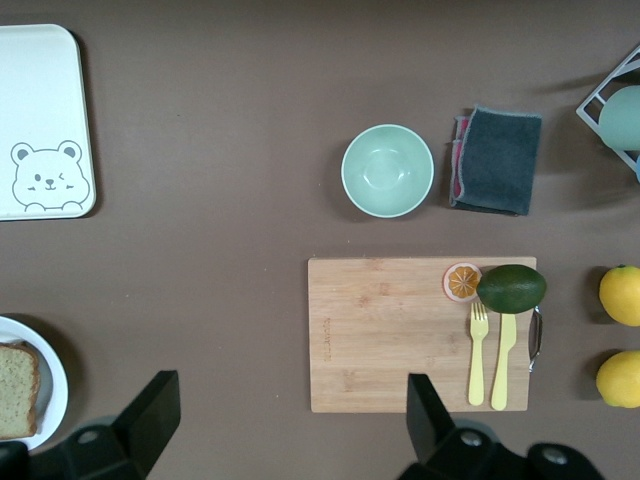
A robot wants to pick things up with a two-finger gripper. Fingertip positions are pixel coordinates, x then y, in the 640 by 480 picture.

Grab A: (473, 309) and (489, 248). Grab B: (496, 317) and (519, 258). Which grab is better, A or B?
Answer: B

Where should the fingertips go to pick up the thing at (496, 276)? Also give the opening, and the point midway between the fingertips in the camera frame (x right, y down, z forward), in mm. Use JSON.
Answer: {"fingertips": [[490, 315], [525, 259]], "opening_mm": 90, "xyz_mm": [254, 63, 527]}

